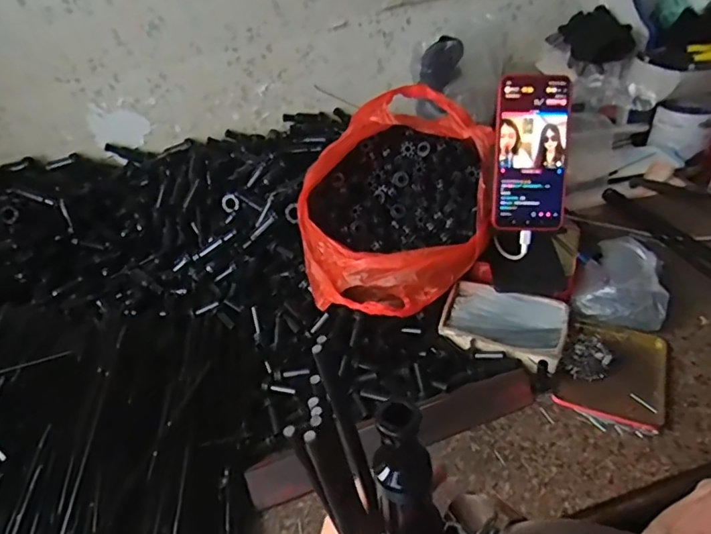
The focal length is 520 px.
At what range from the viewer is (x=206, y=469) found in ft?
1.53

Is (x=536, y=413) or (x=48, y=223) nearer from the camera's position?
(x=536, y=413)

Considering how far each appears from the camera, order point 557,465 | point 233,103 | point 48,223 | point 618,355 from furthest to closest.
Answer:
point 233,103, point 48,223, point 618,355, point 557,465

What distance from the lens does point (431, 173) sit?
0.64 metres

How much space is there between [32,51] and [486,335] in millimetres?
695

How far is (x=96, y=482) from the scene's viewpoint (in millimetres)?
433

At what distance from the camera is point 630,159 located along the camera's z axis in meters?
0.87

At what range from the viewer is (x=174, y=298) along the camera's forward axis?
0.62 metres

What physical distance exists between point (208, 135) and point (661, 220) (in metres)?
0.67

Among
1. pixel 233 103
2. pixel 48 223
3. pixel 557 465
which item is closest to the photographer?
pixel 557 465

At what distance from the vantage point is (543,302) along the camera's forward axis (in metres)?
0.59

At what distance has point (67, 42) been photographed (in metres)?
0.71

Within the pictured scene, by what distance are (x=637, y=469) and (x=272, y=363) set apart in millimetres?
361

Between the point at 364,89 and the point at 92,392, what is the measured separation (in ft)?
2.03

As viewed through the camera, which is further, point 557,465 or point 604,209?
point 604,209

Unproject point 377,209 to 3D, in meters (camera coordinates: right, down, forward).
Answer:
(0.027, -0.070, 0.639)

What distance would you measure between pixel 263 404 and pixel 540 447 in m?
0.27

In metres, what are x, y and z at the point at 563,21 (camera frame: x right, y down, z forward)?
(0.355, -0.418, 0.894)

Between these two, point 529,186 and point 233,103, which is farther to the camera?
point 233,103

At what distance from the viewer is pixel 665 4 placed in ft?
2.90

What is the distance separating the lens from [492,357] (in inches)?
21.41

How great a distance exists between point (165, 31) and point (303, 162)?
0.26 meters

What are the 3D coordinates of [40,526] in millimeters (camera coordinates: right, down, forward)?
(-244, 201, 405)
